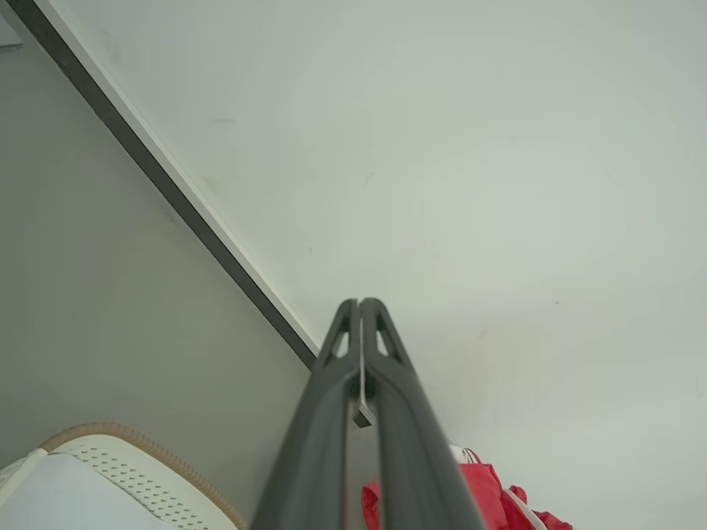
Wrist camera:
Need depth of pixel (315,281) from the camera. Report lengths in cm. Around 78.3 cm
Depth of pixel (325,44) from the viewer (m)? Around 0.546 m
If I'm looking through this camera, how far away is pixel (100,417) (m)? Around 0.459 m
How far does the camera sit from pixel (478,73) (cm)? Around 54.3 cm
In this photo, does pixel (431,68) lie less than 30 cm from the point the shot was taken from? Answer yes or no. No
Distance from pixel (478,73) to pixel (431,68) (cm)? Around 6.9 cm
